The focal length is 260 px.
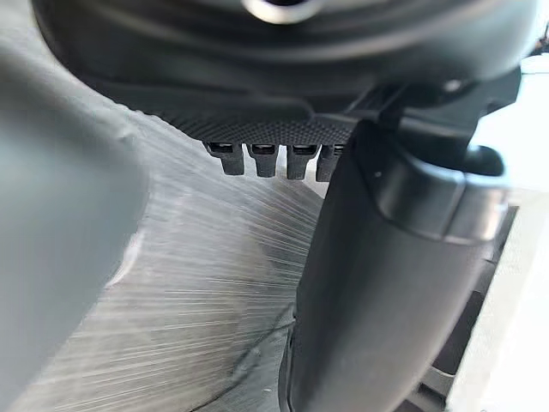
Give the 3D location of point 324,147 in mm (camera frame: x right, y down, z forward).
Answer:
(15, -30, 107)

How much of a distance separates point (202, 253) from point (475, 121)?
826mm

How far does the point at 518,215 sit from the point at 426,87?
71.3cm

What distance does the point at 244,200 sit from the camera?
880 mm

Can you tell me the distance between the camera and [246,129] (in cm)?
7.5

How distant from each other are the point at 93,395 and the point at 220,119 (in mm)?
901

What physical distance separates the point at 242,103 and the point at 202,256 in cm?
80.9

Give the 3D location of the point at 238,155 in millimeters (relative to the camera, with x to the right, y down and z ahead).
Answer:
(-24, -31, 124)

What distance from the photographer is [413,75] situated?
4.2 cm

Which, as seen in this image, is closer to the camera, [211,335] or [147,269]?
[147,269]

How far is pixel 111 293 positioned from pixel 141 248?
0.411 ft

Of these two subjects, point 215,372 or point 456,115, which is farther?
point 215,372

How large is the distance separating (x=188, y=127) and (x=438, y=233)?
69 mm

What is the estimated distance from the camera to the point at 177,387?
2.844ft

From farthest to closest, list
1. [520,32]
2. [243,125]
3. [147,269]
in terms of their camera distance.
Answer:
[147,269] → [243,125] → [520,32]

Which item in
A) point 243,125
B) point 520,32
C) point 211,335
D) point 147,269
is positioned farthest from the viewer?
point 211,335

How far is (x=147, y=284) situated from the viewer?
2.260 feet

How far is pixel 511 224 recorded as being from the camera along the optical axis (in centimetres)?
57.6

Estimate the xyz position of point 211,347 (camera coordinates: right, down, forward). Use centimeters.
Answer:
(-28.2, 47.0, 94.3)

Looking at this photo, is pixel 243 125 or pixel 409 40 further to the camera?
pixel 243 125

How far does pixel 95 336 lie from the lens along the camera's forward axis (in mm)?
622

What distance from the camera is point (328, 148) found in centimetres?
10.6

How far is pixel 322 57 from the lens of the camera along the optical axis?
1.61 inches
